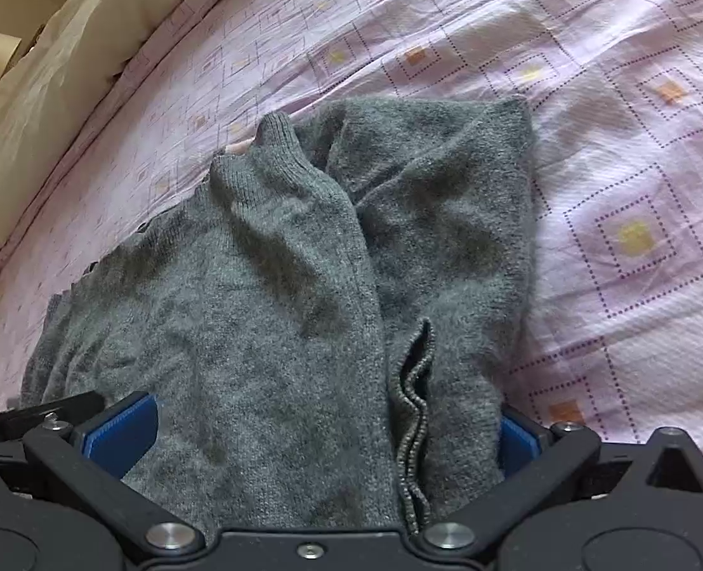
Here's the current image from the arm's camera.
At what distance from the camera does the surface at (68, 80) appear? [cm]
Close to 47.0 centimeters.

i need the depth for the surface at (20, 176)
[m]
Close to 0.556 meters.

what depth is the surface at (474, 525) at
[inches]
About 2.4 inches from the camera.

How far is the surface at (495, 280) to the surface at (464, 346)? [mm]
The distance is about 23 millimeters.

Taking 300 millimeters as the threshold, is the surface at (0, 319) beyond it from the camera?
Yes

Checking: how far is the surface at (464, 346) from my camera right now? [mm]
Roughly 128 millimeters.

